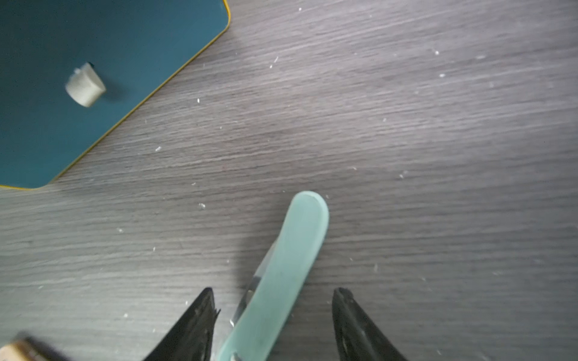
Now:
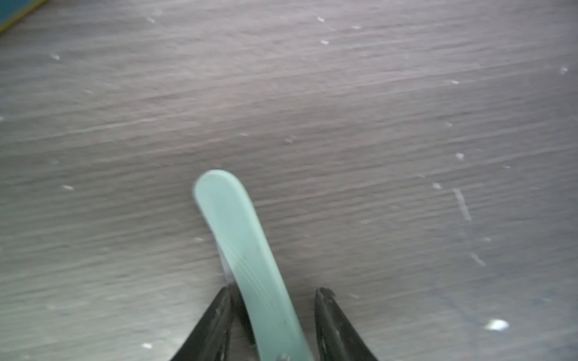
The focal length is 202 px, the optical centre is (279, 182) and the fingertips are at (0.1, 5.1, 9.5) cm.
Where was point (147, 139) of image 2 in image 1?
[265, 168]
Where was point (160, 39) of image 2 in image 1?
[277, 82]
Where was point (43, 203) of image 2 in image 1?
[184, 216]
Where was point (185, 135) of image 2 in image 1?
[297, 166]
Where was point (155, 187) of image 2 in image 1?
[270, 211]
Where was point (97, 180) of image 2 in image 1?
[224, 201]
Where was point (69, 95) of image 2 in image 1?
[206, 130]
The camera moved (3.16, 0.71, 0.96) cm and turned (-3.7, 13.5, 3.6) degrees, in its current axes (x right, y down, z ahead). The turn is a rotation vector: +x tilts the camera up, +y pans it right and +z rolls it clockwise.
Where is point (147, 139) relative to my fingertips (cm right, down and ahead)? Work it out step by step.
In image 1: (265, 168)
Lens distortion: small
Corrected for the turn = (265, 168) rotated by (3.7, -13.5, -3.6) degrees = (214, 156)
Shift in x = 214 - 147 = 67 px
Pixels from centre = 214 - 279 = -65 px
Depth = (focal length · move right - pixels from centre · move ahead) / shift = (202 · 3.16 - (-65) · 0.96) / 67 = (638.32 - (-62.4)) / 67 = 700.72 / 67 = 10.5 cm
Right of the camera ≈ -6.8 cm
Down from the camera ≈ -2.0 cm
From the fingertips = (right, down, depth) - fingertips = (-6.8, -2.0, 10.5) - (0.1, 5.1, 9.5) = (-6.9, -7.1, 1.0) cm
Between the fingers? no
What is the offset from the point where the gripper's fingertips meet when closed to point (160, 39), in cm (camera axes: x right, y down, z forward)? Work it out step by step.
In image 1: (277, 82)
Lens distortion: small
Corrected for the turn = (277, 82) rotated by (3.7, -13.5, -3.6) degrees = (220, 63)
Shift in x = 220 - 160 = 60 px
Pixels from centre = 220 - 279 = -59 px
Depth = (focal length · move right - pixels from centre · move ahead) / shift = (202 · 3.16 - (-59) · 0.96) / 60 = (638.32 - (-56.64)) / 60 = 694.96 / 60 = 11.6 cm
Right of the camera ≈ -6.8 cm
Down from the camera ≈ -7.7 cm
From the fingertips = (right, down, depth) - fingertips = (-6.8, -7.7, 11.6) - (0.1, 5.1, 9.5) = (-6.9, -12.8, 2.1) cm
Between the fingers? no
